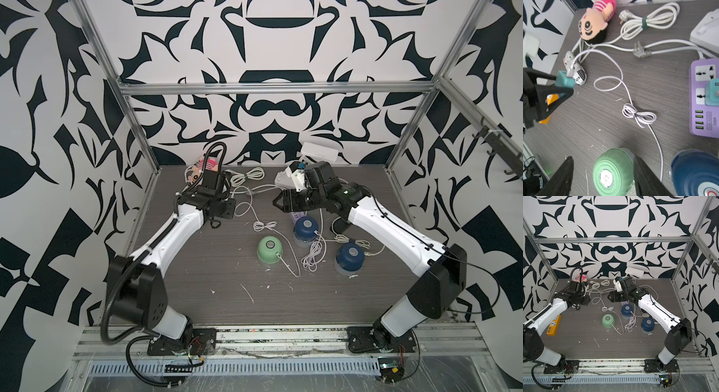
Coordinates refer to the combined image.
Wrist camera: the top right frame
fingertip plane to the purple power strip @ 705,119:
123 mm
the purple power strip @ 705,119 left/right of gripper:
right
